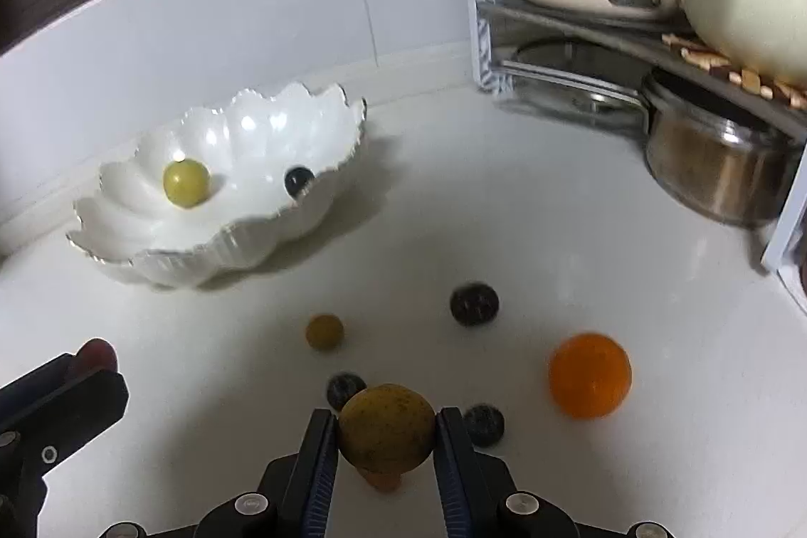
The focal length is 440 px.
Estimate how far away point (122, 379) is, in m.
0.122
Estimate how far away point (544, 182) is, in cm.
35.6
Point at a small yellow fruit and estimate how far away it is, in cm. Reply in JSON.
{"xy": [186, 178], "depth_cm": 37.1}
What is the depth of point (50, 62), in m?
0.339
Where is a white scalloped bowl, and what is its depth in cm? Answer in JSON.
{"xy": [250, 142], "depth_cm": 44.0}
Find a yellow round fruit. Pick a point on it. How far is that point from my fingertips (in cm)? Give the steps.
Where the fingertips would meet: pixel (389, 423), depth ≈ 12.9 cm
Yellow round fruit: pixel (388, 422), depth ≈ 11.0 cm
Ahead = object depth − fingertip depth = 11.0 − 12.9 = -1.9 cm
Right of the fingertips ≈ 0.0 cm
Down from the fingertips ≈ -0.6 cm
Straight-line distance = √(ahead² + right² + down²) = √((-1.9)² + 0.0² + (-0.6)²) = 2.0 cm
